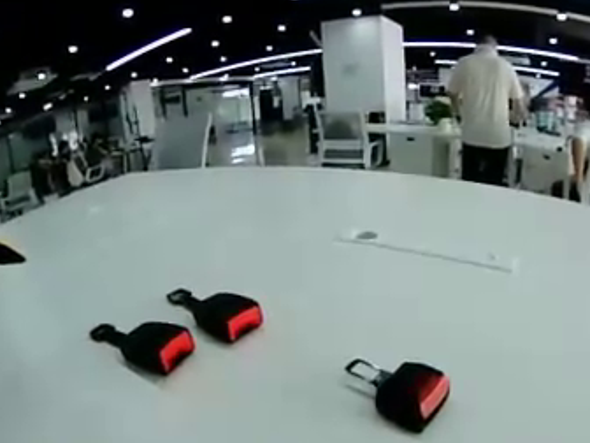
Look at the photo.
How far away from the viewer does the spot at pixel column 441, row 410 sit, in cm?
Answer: Roughly 25cm.
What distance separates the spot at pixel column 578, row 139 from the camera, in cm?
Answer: Roughly 186cm.
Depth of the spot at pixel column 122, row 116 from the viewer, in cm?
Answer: Roughly 626cm.
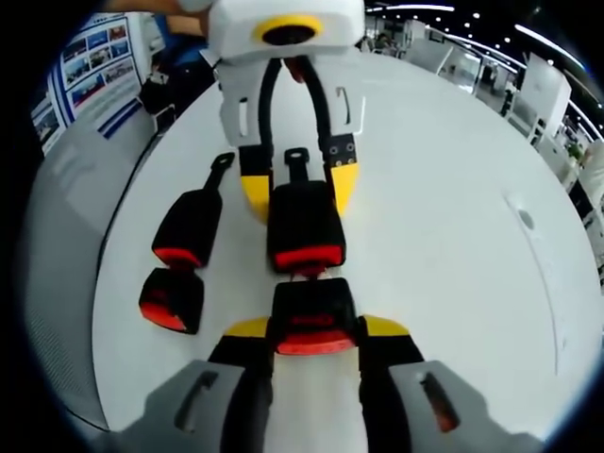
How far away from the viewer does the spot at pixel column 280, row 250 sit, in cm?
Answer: Roughly 12cm.
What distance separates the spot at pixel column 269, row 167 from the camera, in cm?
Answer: Roughly 14cm.
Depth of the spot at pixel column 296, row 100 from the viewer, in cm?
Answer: Roughly 33cm.
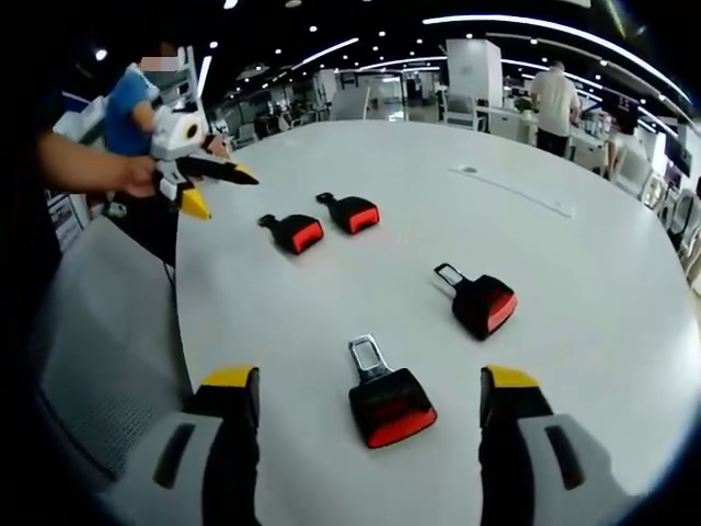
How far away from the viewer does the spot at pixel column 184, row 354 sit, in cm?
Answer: Roughly 20cm.
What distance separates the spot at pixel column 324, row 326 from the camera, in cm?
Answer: Roughly 21cm.
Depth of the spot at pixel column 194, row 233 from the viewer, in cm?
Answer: Roughly 41cm.
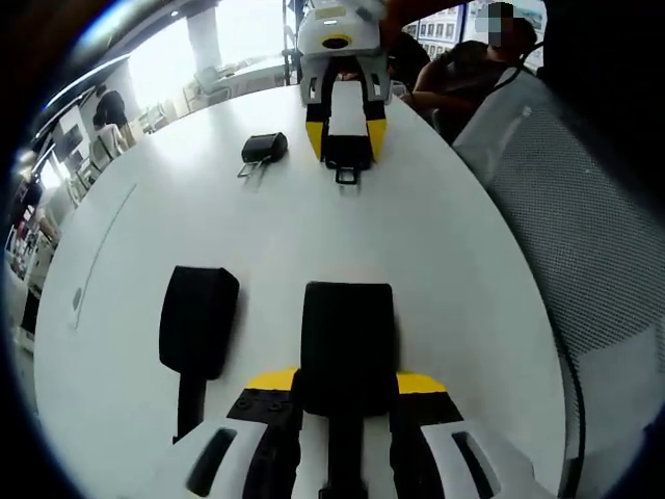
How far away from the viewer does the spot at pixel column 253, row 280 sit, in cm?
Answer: Roughly 15cm.
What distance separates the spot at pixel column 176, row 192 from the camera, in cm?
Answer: Roughly 22cm.
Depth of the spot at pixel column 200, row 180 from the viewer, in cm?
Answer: Roughly 23cm.
